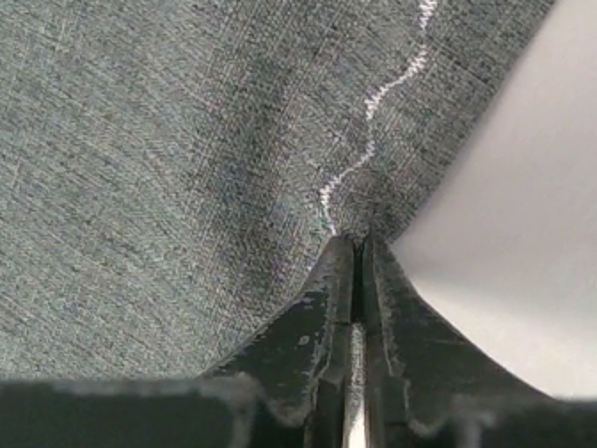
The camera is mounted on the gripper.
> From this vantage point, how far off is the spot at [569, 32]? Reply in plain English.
The spot at [569, 32] appears at a camera distance of 12.7 cm.
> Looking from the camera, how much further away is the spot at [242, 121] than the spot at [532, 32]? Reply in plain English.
From the camera, the spot at [242, 121] is more distant than the spot at [532, 32] by 2.8 cm.
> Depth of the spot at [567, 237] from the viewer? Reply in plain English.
The estimated depth of the spot at [567, 237] from the camera is 13.8 cm.
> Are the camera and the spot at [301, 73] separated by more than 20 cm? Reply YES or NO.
NO
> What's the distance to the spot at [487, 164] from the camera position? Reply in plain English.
The z-distance from the camera to the spot at [487, 164] is 14.0 cm.
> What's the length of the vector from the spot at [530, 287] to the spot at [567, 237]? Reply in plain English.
Measured in 3D, the distance from the spot at [530, 287] to the spot at [567, 237] is 1.4 cm.
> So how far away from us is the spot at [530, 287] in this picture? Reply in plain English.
The camera's distance to the spot at [530, 287] comes out to 14.4 cm.
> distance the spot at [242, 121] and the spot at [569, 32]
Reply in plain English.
The real-world distance between the spot at [242, 121] and the spot at [569, 32] is approximately 7.3 cm.
